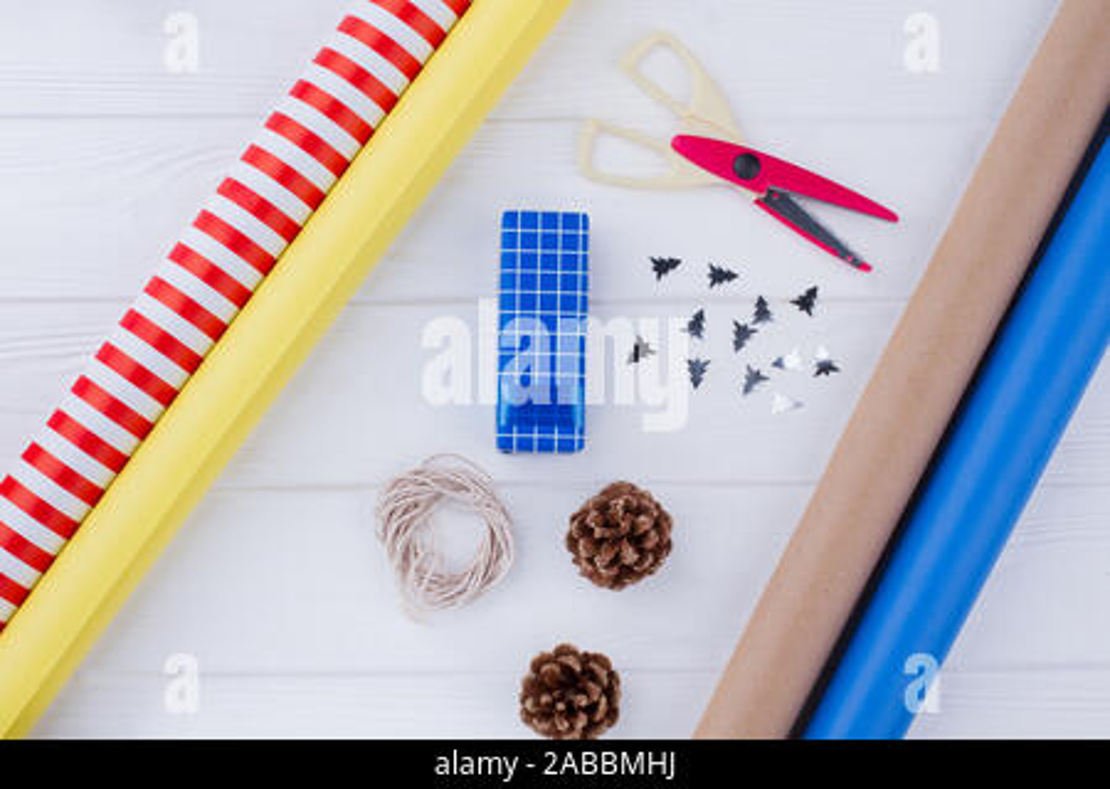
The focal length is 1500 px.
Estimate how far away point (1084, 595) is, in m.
0.76
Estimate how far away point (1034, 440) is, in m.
0.71
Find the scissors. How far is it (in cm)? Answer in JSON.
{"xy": [721, 156], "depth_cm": 74.6}
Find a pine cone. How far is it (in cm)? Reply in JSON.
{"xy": [620, 536], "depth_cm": 72.1}
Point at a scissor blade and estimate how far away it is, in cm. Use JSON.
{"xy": [770, 173], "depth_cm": 74.4}
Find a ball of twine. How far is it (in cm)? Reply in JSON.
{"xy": [423, 541], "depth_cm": 74.5}
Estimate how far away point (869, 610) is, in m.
0.73
